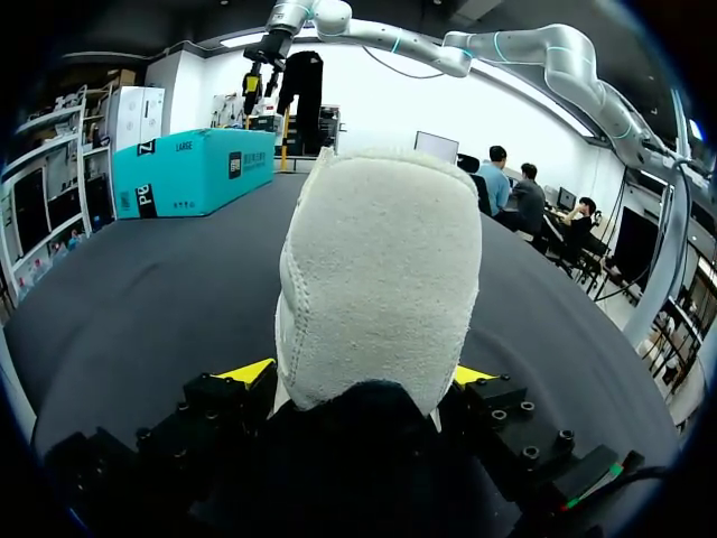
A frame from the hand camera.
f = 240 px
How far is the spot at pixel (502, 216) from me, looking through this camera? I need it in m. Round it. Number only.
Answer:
2.04
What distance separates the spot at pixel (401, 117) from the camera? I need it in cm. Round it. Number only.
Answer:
258
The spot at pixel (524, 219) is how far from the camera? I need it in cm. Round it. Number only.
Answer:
217
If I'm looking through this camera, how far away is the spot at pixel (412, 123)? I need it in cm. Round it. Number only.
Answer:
262
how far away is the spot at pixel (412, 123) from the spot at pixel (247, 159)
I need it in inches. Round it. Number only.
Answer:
116
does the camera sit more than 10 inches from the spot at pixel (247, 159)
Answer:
Yes
